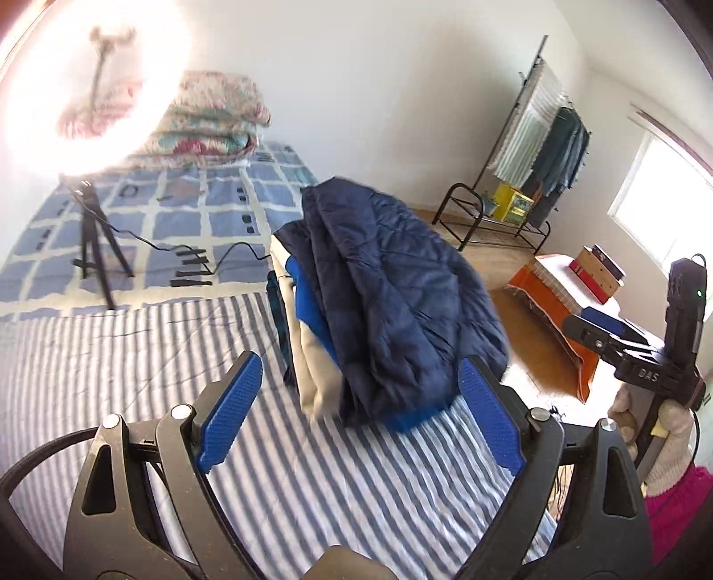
closest to lens, the surface at (583, 355) or the surface at (297, 268) ... the surface at (297, 268)
range the surface at (252, 77) to the surface at (590, 220) ... 3.186 m
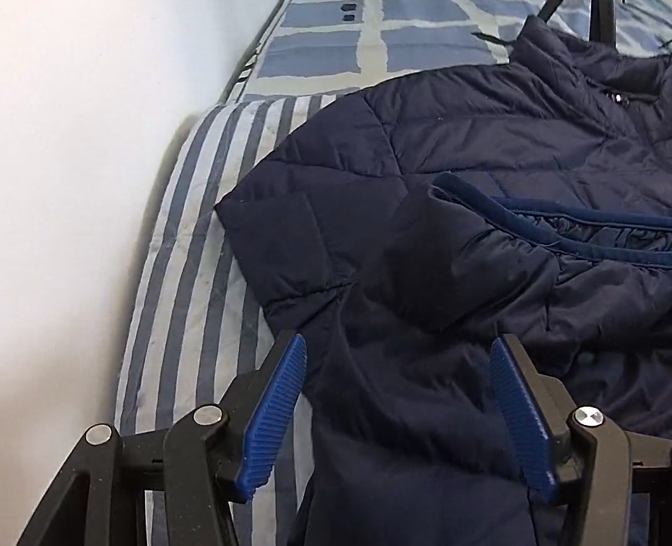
closest to lens, the surface at (596, 22) or the surface at (183, 330) ... the surface at (183, 330)
range the surface at (99, 173) to the surface at (250, 33) ... 0.342 m
